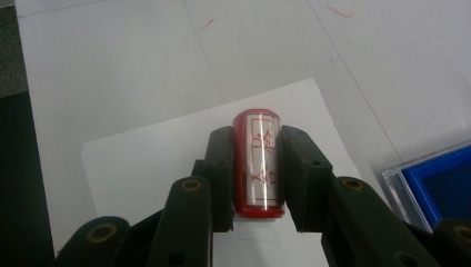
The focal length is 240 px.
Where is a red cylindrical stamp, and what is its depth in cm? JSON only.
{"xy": [259, 201], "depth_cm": 8.6}
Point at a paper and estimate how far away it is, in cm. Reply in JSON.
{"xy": [136, 160], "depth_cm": 13.3}
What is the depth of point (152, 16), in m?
0.167
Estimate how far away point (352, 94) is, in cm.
16.2
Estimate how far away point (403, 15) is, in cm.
19.0
